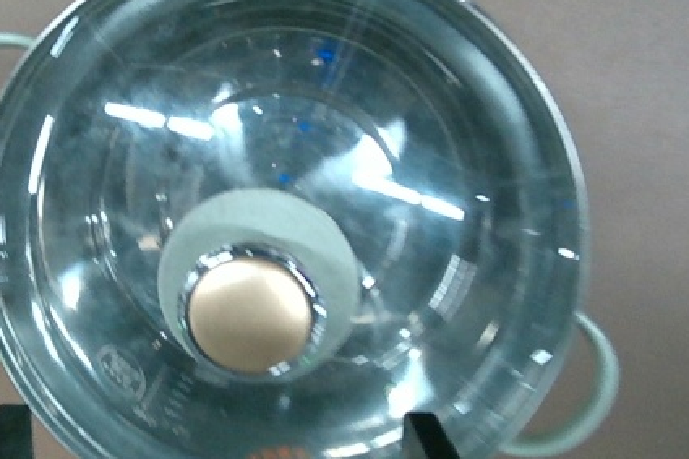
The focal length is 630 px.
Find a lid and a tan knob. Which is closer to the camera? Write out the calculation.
Lid: pixel (279, 195), depth: about 20.4 cm
Tan knob: pixel (250, 320), depth: about 18.3 cm
Depths: 18.3 < 20.4
Closer: tan knob
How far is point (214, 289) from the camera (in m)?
0.184
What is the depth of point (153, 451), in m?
0.274
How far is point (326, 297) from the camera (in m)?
0.191
